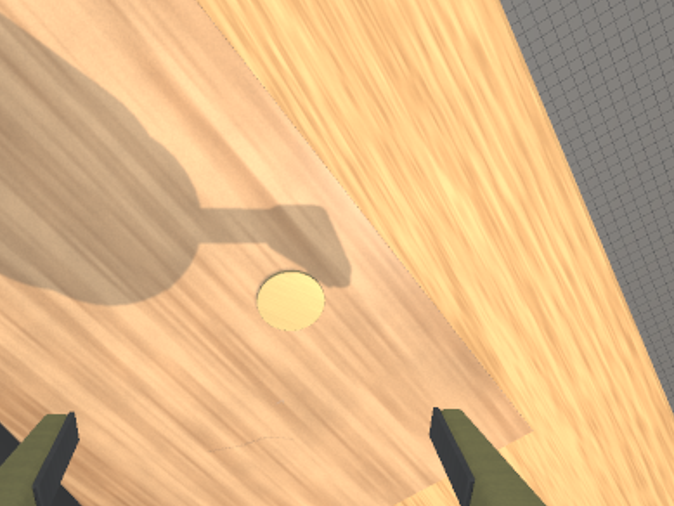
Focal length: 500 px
> the depth at the coin at column 290, row 300 (mm)? Digits only.
188
> Figure out whether pixel column 673, row 432 or pixel column 75, row 111 is nearer the camera.
pixel column 75, row 111
> Pixel column 323, row 163 vs pixel column 139, row 487: is the first one nearer the camera? Yes or no?
yes
> How far off is pixel column 451, row 134 from whoever took this picture (mm)? Digits only.
173
> Distance from the coin at column 290, row 300 to pixel column 499, row 236 (mm)? Digits only.
79
> Report the depth value at pixel column 499, row 236. Answer in mm. Digits only.
192
